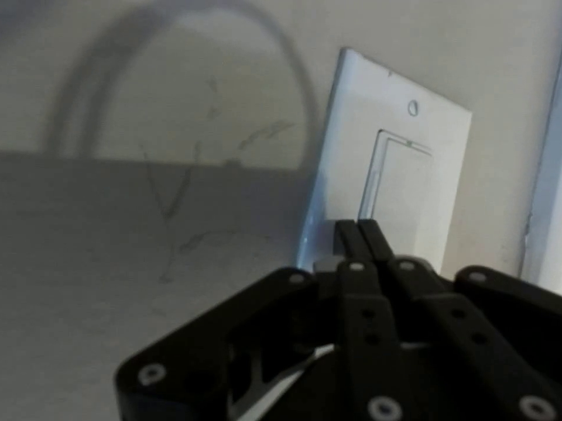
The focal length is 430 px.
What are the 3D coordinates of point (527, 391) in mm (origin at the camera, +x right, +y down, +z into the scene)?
(42, 31, 72)

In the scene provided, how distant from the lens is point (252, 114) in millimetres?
165

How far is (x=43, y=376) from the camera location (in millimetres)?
137

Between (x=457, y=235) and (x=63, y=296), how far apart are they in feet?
0.591

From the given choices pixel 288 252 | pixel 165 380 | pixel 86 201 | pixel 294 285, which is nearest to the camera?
pixel 165 380

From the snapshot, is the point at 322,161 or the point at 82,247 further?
the point at 322,161

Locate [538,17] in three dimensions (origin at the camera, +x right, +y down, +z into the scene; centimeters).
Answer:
(14.4, -10.8, 24.2)

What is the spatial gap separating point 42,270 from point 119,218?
28 millimetres

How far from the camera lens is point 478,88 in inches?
8.75

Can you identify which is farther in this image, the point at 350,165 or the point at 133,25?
the point at 350,165

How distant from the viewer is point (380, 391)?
0.073 m

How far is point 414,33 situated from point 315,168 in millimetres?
82

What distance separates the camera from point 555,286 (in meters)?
0.247

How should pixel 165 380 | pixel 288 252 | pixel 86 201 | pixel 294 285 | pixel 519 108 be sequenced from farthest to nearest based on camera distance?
pixel 519 108 > pixel 288 252 > pixel 86 201 > pixel 294 285 > pixel 165 380

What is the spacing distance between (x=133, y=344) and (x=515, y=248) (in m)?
0.209

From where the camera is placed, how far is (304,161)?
0.176 metres

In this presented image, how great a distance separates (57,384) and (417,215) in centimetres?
15.9

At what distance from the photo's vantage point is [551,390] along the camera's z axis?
74mm

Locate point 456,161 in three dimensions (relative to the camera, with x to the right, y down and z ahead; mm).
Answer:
(87, -24, 214)

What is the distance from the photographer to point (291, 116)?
17.2 cm

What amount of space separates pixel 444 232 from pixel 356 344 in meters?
0.141

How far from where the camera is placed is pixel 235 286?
165mm
